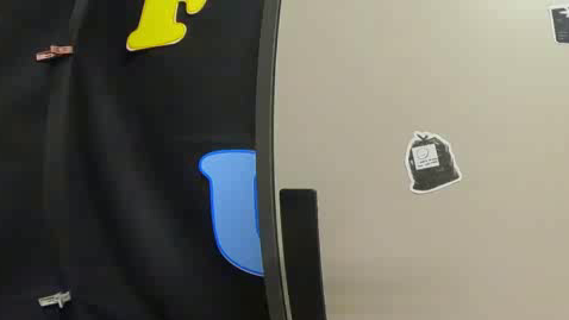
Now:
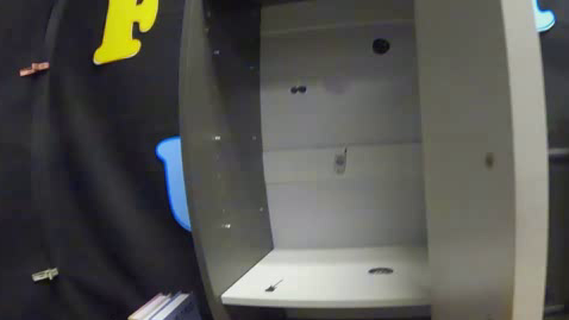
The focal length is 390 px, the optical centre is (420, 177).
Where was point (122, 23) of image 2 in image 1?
[164, 3]
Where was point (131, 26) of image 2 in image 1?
[176, 7]
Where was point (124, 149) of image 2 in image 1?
[157, 156]
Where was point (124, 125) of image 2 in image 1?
[156, 127]
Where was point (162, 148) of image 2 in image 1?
[208, 161]
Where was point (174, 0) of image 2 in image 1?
out of view
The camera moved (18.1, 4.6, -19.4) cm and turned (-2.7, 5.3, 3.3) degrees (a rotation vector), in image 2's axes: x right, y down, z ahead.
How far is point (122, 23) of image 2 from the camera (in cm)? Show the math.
Match in image 1: (164, 3)
Lens distortion: too large to triangulate
Estimated depth ~ 82.7 cm
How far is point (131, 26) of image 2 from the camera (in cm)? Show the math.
Match in image 1: (176, 7)
Lens distortion: too large to triangulate
Estimated depth ~ 83.9 cm
